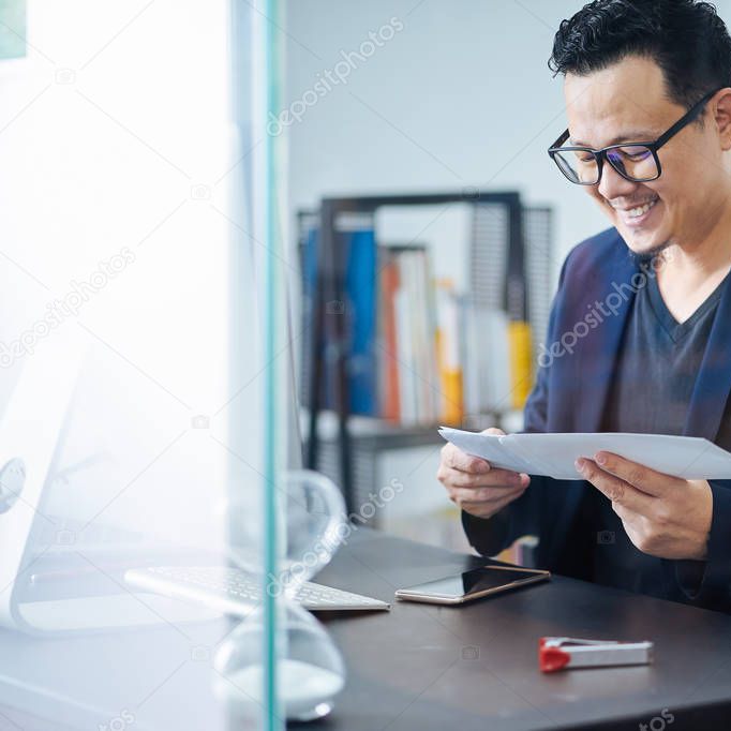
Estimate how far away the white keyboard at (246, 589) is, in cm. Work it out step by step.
Endpoints: (130, 571), (373, 612)
Actual span ≈ 21.5 cm
Span in the image = √((373 - 130)² + (612 - 571)²) = 246 px
Focal length ≈ 2760 px
Distance = focal length · actual span / span in the image = 2760 · 21.5 / 246 = 241.2 cm
